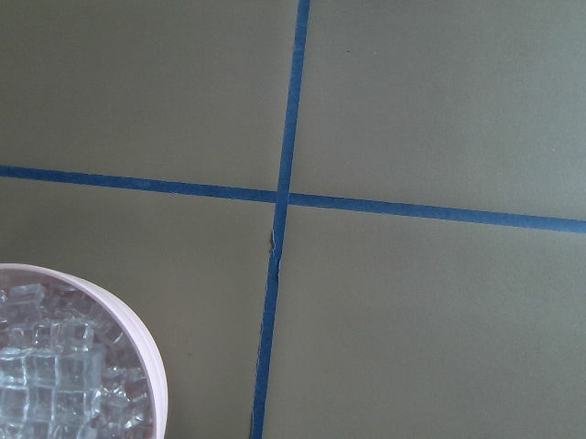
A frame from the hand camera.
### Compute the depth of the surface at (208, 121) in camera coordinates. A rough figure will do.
37 centimeters.

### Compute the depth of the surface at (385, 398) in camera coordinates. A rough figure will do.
35 centimeters.

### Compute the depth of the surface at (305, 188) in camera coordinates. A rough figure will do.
36 centimeters.

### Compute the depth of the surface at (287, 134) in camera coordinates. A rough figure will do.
37 centimeters.

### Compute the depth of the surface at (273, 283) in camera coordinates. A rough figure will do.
36 centimeters.

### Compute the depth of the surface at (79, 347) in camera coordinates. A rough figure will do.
31 centimeters.

